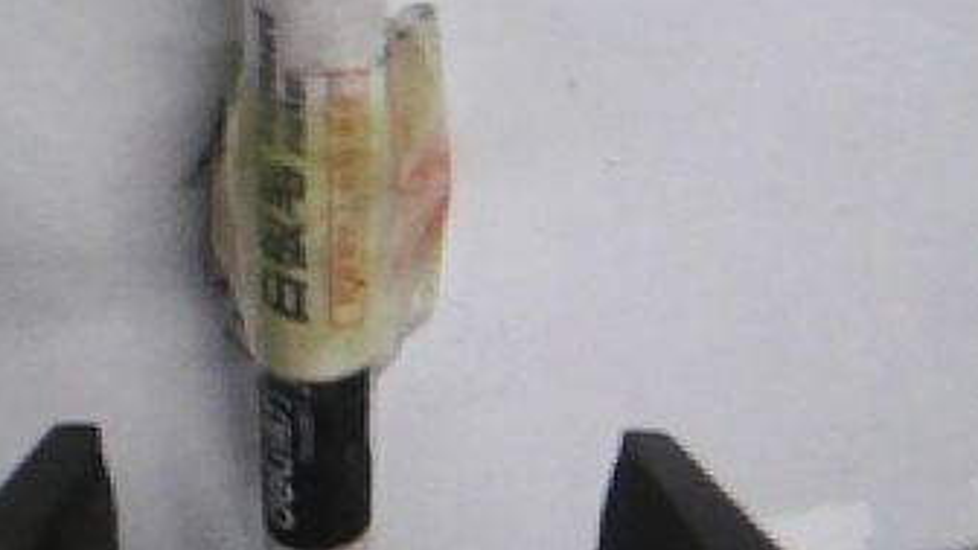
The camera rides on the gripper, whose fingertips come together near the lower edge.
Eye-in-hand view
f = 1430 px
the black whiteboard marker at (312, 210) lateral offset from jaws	Left: 0.005 meters.
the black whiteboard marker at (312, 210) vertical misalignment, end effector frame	Up: 0.007 meters.
